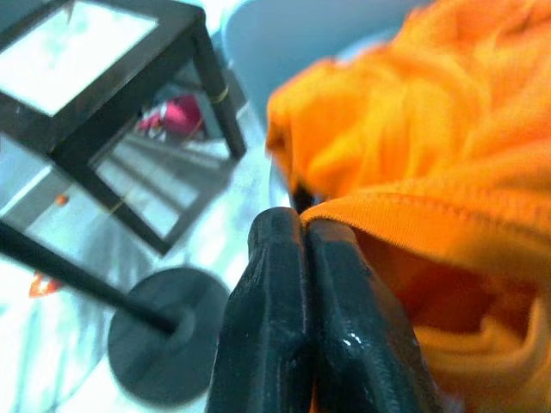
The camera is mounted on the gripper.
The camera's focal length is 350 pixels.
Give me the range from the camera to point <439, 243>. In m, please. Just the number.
0.080
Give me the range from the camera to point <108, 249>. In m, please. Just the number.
0.924
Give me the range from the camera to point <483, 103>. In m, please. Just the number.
0.162
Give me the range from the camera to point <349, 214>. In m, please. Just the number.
0.087
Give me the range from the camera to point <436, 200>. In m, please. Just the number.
0.083
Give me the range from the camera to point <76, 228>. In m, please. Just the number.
0.972
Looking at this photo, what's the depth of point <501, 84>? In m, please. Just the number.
0.168
